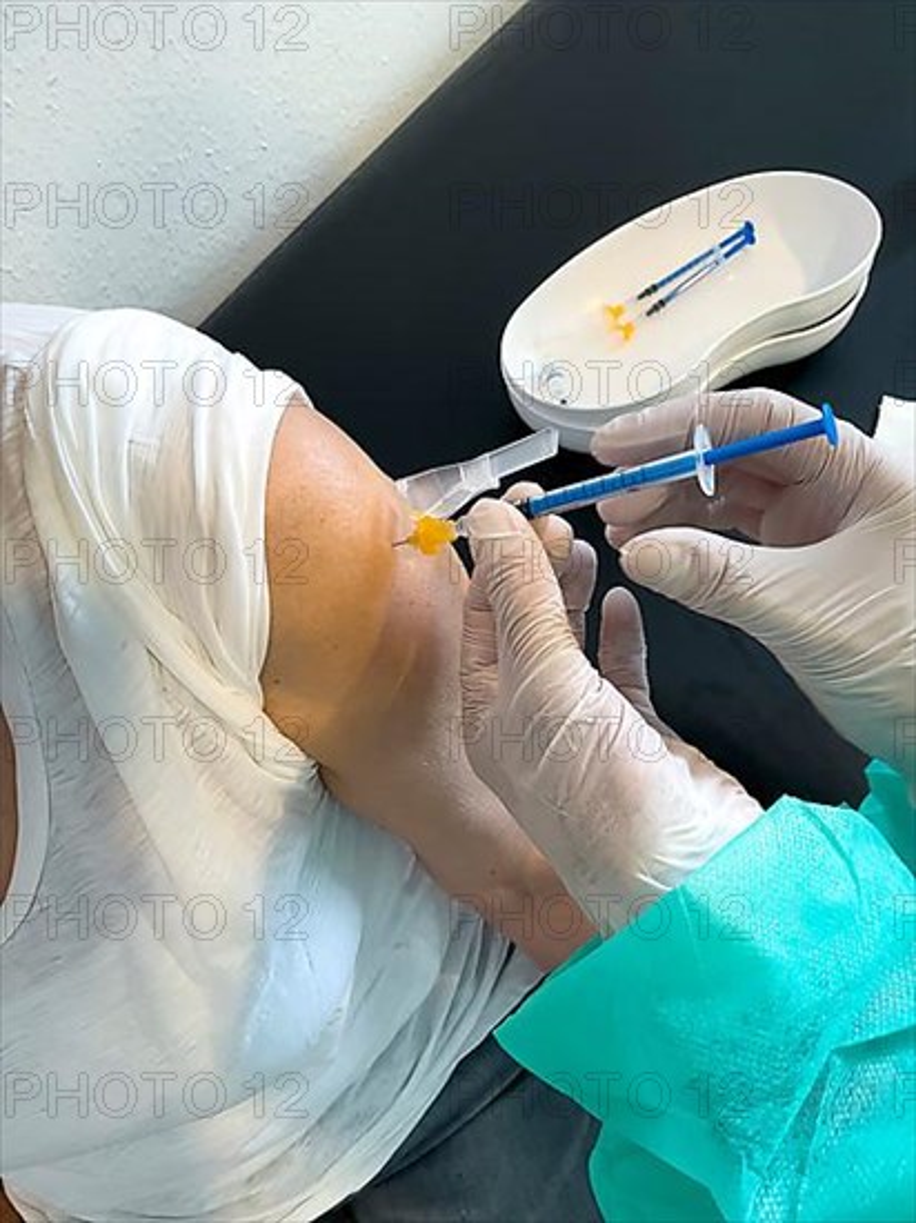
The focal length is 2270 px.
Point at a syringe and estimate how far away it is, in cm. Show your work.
Pixel: (641, 474)
Opposite edges: (401, 541), (832, 421)
Span in pixels = √((832 - 401)² + (541 - 421)²) = 447 px
Physical span ≈ 15.0 cm
Depth = focal length · physical span / span in pixels = 2270 · 15.0 / 447 = 76.2 cm
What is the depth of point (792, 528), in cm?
85.5
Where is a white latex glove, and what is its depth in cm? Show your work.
Pixel: (579, 732)
Opposite edges: (472, 510), (663, 892)
Span in pixels = √((663 - 472)² + (892 - 510)²) = 427 px
Physical span ≈ 14.5 cm
Depth = focal length · physical span / span in pixels = 2270 · 14.5 / 427 = 77.1 cm
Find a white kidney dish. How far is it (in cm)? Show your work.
Pixel: (710, 314)
Opposite edges: (510, 385), (879, 216)
Span in pixels = √((879 - 510)² + (385 - 216)²) = 406 px
Physical span ≈ 18.2 cm
Depth = focal length · physical span / span in pixels = 2270 · 18.2 / 406 = 101.8 cm
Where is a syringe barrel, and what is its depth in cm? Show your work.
Pixel: (612, 485)
Opposite edges: (521, 510), (697, 459)
Span in pixels = √((697 - 521)² + (510 - 459)²) = 183 px
Physical span ≈ 6.1 cm
Depth = focal length · physical span / span in pixels = 2270 · 6.1 / 183 = 75.7 cm
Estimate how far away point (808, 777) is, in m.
0.914
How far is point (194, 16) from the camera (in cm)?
96.6
